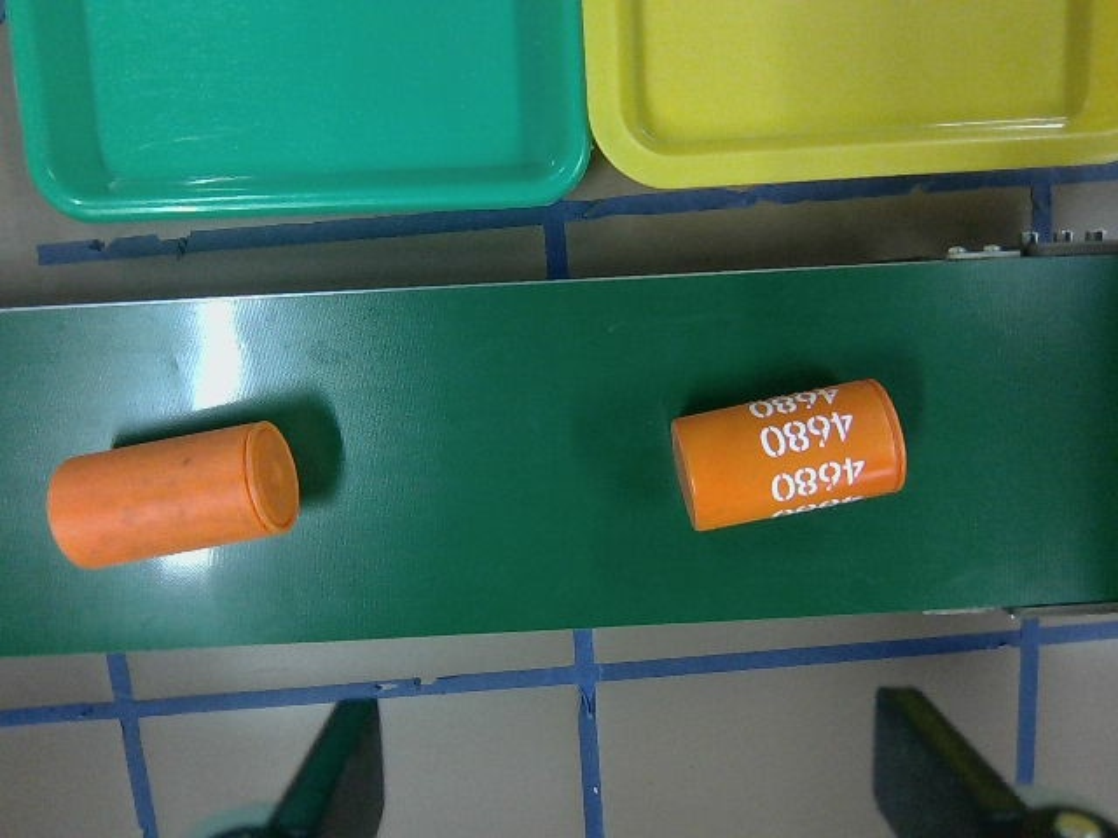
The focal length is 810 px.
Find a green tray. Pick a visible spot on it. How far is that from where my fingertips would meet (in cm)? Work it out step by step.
Where the fingertips would meet: pixel (624, 717), depth ≈ 16.0 cm
Green tray: pixel (200, 105), depth ≈ 37.6 cm
Ahead = object depth - fingertip depth = 37.6 - 16.0 = 21.6 cm
Right of the fingertips ≈ -18.3 cm
Down from the fingertips ≈ -20.4 cm
Straight-line distance = sqrt(ahead^2 + right^2 + down^2) = sqrt(21.6^2 + (-18.3)^2 + (-20.4)^2) = 34.9 cm
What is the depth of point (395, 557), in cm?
34.5
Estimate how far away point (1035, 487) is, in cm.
34.3
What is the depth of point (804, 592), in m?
0.350
